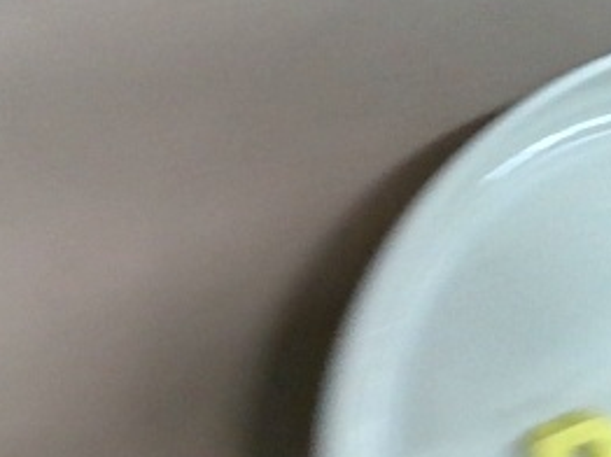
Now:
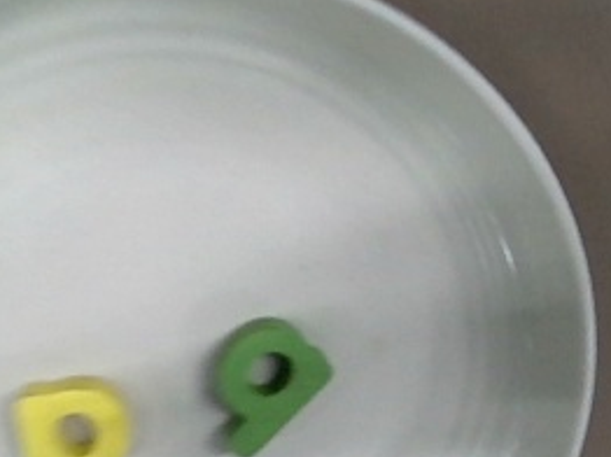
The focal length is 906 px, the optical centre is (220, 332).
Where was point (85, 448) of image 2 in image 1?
out of view
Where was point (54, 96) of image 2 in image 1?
[542, 174]
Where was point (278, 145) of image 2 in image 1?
out of view
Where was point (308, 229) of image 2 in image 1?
out of view
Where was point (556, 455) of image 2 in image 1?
out of view
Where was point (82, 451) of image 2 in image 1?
out of view
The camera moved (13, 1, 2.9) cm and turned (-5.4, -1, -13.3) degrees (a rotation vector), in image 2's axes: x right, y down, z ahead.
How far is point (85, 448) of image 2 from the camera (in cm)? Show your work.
Same point in image 1: out of view, so can't triangulate
Depth ≈ 22.2 cm
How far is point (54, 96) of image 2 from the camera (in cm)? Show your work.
Same point in image 1: (542, 174)
Lens distortion: small
Corrected for the turn = (542, 174) rotated by (5.4, 1, 13.3) degrees = (604, 167)
Parallax in x = 604 − 54 = 550 px
Pixels from centre = 604 − 220 = 384 px
Depth = (focal length × move right − pixels from centre × move ahead) / parallax = (906 × 13 − 384 × 2.9) / 550 = (11778 − 1113.6) / 550 = 10664.4 / 550 = 19.4 cm
